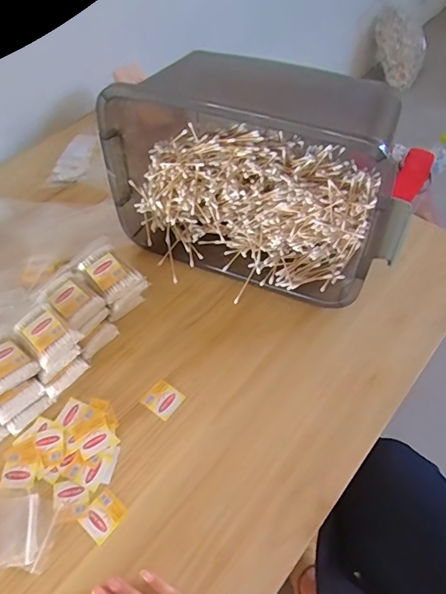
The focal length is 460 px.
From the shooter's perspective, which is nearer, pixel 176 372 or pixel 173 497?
pixel 173 497

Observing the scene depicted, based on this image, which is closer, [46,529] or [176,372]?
[46,529]

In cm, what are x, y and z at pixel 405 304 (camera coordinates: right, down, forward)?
(25.5, 1.0, 64.8)

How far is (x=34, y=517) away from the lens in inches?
19.51

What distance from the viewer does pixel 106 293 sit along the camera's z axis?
0.60 meters

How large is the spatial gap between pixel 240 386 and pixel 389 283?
25.4 cm

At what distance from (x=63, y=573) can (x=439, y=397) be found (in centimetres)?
103.2

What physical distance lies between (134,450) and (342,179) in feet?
1.50

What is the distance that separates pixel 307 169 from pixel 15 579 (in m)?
0.60

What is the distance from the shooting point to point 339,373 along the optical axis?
23.45 inches

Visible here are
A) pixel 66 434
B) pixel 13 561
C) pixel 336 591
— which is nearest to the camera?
pixel 13 561

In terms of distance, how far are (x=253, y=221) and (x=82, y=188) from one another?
321 millimetres

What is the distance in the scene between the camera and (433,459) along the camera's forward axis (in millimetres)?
1222

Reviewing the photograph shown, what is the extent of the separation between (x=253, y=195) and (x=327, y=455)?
362 mm

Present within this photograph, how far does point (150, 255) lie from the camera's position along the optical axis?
70.7 centimetres

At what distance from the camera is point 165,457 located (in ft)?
1.77

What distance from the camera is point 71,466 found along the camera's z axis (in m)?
0.53

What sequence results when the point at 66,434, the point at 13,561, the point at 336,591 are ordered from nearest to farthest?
the point at 13,561 → the point at 66,434 → the point at 336,591

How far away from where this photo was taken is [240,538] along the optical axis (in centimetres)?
48.8

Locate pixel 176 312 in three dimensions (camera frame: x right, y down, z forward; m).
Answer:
(-0.067, 0.022, 0.662)

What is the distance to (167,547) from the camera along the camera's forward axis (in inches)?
18.98

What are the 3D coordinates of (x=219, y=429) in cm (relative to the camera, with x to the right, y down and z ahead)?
(-0.4, 16.2, 56.6)
